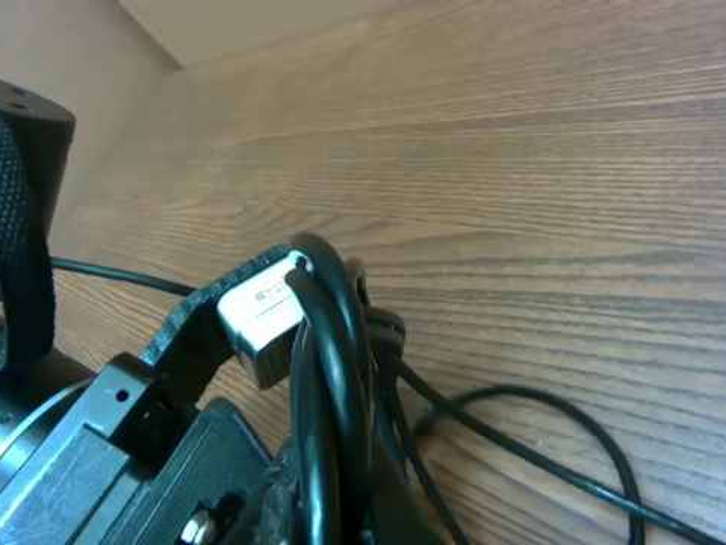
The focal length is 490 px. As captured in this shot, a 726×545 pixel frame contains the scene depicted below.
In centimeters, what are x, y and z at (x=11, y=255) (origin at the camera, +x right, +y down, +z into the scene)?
(-9.2, -0.5, 12.5)

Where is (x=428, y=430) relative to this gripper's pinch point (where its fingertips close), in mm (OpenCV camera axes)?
(36, 48, 160)

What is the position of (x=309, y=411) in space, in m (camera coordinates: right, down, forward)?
(-0.008, 0.021, 0.074)

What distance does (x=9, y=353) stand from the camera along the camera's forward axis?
0.445 ft

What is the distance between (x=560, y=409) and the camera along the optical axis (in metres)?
0.225

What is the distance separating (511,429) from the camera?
233mm

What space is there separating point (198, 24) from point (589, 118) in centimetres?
60.4

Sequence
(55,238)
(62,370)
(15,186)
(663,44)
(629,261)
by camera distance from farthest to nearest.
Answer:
1. (55,238)
2. (663,44)
3. (629,261)
4. (62,370)
5. (15,186)

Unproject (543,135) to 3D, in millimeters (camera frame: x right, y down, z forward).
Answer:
(114, -86, 311)

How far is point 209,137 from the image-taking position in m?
0.614

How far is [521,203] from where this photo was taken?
0.294m

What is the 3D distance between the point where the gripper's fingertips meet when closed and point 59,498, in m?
0.065

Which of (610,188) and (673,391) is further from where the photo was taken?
(610,188)

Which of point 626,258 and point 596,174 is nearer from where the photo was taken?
point 626,258

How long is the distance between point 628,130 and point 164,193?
0.514m

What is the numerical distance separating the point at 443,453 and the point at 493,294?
0.089 meters

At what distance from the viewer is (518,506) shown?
0.706 feet

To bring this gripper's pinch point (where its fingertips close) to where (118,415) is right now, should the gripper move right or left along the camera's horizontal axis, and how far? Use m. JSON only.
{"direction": "left", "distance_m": 0.054}

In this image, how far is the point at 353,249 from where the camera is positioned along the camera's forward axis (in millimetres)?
357

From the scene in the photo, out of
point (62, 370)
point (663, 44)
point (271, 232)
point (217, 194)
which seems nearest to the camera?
point (62, 370)

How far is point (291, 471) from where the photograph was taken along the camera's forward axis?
0.228ft

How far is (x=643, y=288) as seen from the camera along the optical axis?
0.759ft

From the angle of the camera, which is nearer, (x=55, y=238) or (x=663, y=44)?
(x=663, y=44)

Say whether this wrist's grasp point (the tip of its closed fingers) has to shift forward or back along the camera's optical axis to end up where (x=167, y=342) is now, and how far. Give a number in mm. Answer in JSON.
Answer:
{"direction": "forward", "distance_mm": 50}

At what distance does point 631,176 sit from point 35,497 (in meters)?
0.285

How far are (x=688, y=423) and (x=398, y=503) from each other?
7.23 inches

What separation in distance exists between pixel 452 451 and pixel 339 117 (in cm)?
32.4
